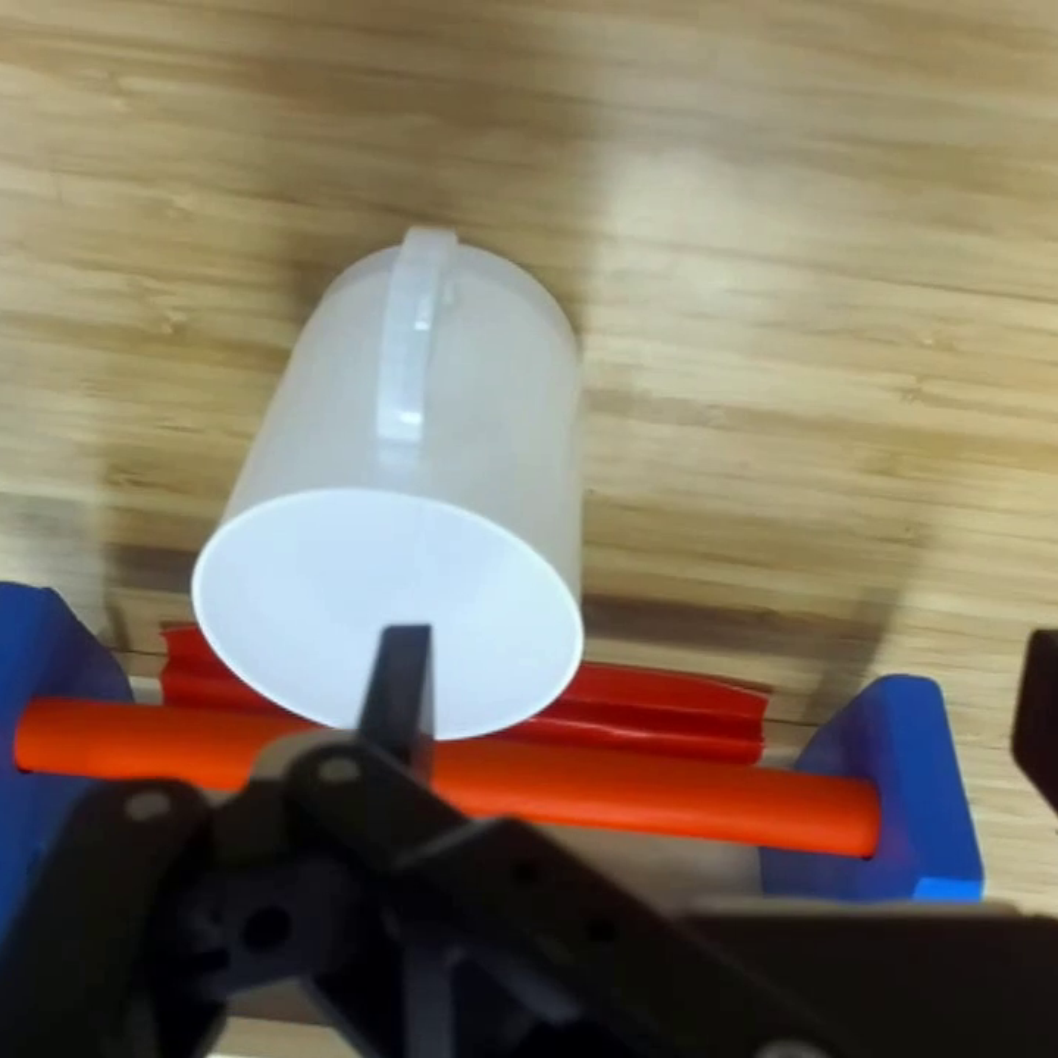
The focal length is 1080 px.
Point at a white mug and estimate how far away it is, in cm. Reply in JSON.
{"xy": [404, 512], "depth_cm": 18.4}
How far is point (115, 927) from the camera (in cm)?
9.0
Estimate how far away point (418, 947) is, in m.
0.095
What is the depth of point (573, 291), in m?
0.251
